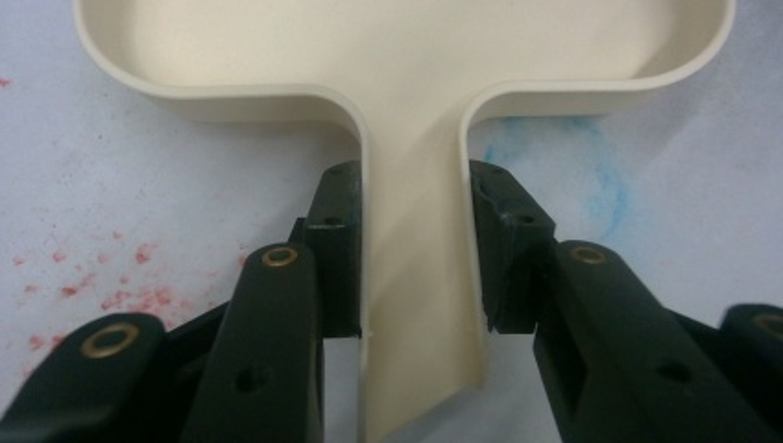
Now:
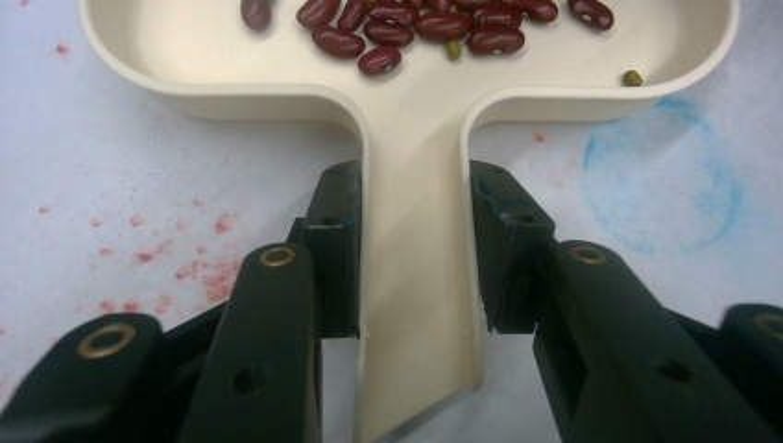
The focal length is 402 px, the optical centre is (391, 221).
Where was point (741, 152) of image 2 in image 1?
[627, 154]
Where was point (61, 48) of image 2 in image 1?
out of view
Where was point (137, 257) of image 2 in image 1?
[63, 290]
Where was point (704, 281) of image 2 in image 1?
hidden
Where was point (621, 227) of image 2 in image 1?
hidden
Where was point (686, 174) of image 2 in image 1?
[577, 178]
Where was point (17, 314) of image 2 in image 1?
out of view
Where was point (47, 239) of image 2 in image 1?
out of view
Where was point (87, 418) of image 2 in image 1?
on the gripper
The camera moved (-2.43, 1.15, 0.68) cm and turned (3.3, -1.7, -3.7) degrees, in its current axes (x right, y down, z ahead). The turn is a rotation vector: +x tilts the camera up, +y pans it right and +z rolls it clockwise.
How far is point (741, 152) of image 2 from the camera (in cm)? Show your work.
Match in image 1: (627, 154)
Lens distortion: small
Without the rotation = (627, 154) rotated by (-3.3, 1.7, 3.7) degrees = (645, 192)
Shift in x = 645 − 741 = -96 px
Pixels from centre = 645 − 391 = 254 px
Depth = (focal length × move right − pixels from centre × move ahead) ÷ shift = (402 × (-2.43) − 254 × 0.68) ÷ (-96) = (-976.86 − 172.72) ÷ (-96) = -1149.58 ÷ (-96) = 12.0 cm
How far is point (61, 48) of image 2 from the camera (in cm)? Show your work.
Match in image 1: out of view, so can't triangulate
Depth ≈ 13.2 cm
